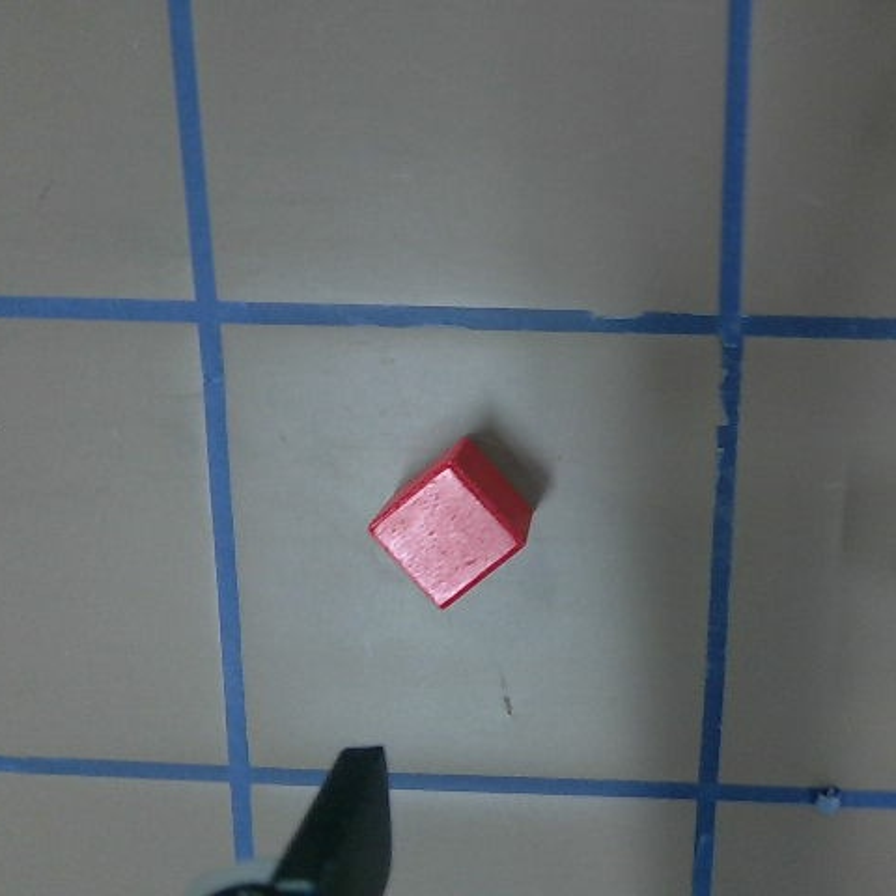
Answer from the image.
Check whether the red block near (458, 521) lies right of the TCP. nope
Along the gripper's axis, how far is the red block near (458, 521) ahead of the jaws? 206 millimetres
